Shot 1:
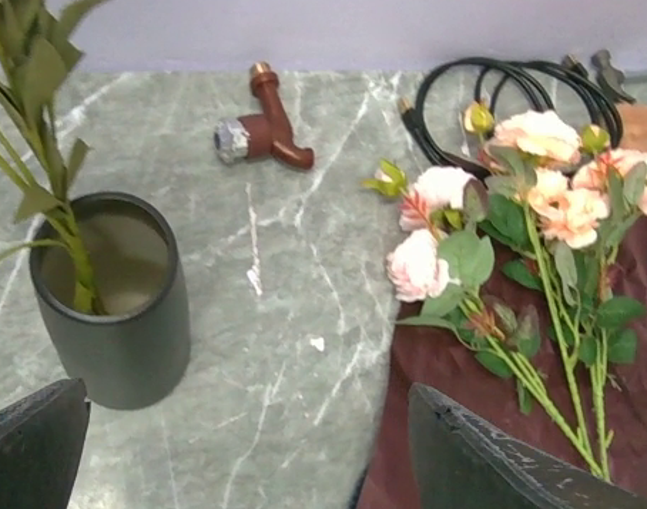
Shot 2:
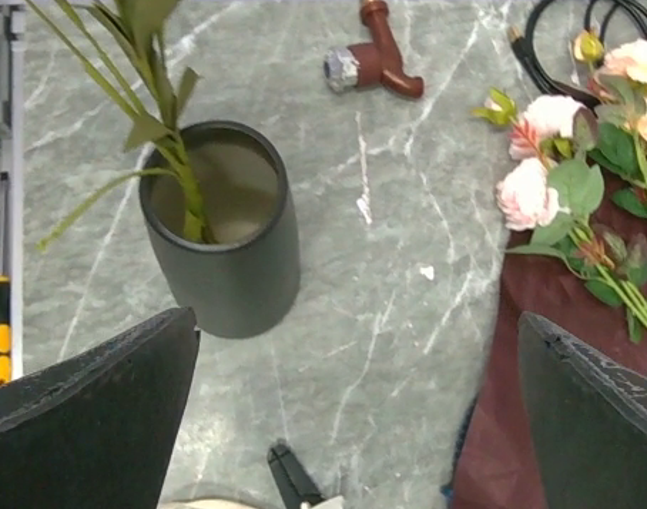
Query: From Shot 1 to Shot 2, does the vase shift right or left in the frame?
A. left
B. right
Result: B. right
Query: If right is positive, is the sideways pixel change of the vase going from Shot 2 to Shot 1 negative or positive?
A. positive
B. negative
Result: B. negative
